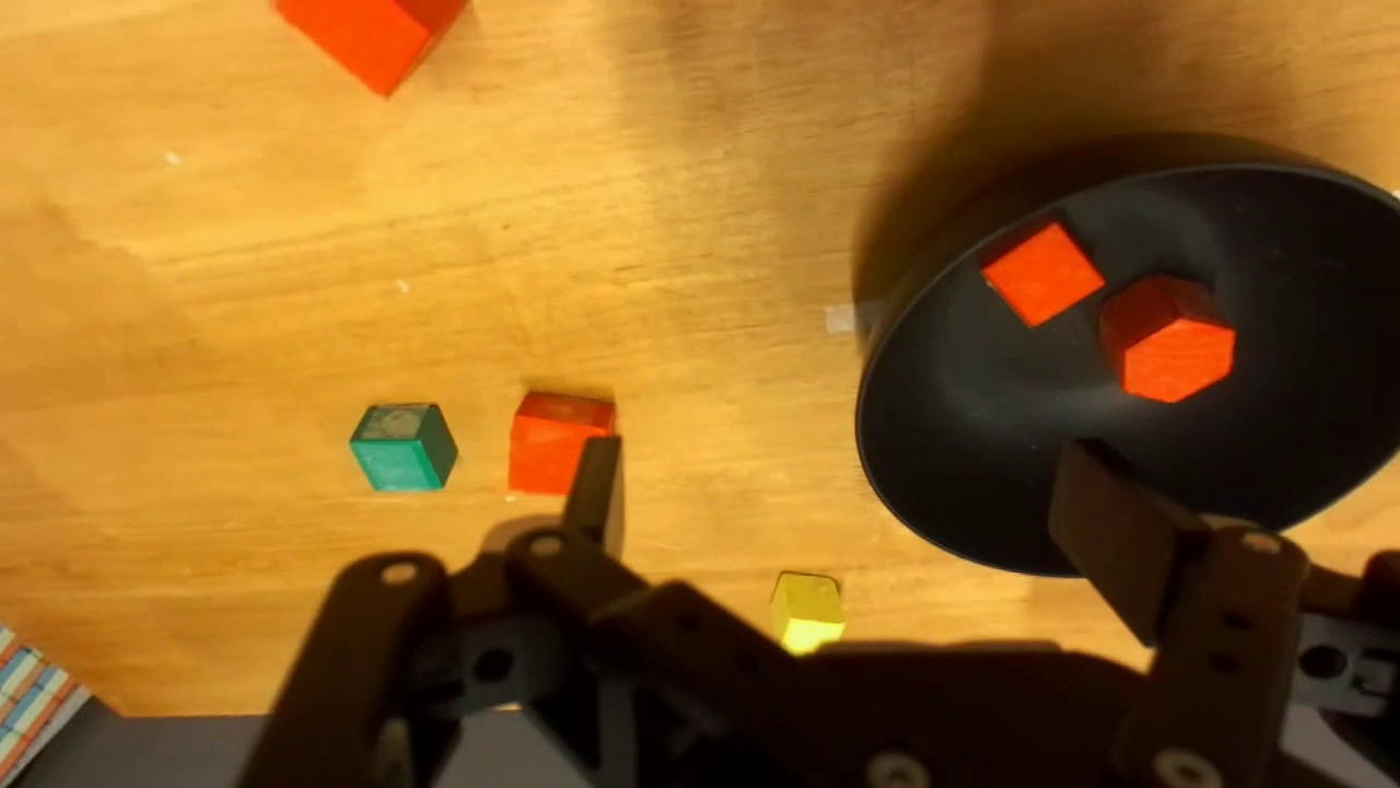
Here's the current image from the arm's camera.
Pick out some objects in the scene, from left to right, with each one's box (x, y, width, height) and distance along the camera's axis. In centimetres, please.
1. green block: [350, 404, 107, 87]; 35.0 cm
2. red cube: [508, 392, 108, 103]; 33.5 cm
3. yellow block: [771, 572, 74, 82]; 41.0 cm
4. black bowl: [856, 135, 544, 441]; 32.4 cm
5. red cube: [982, 223, 123, 104]; 27.3 cm
6. red hexagonal block: [1100, 275, 136, 128]; 27.3 cm

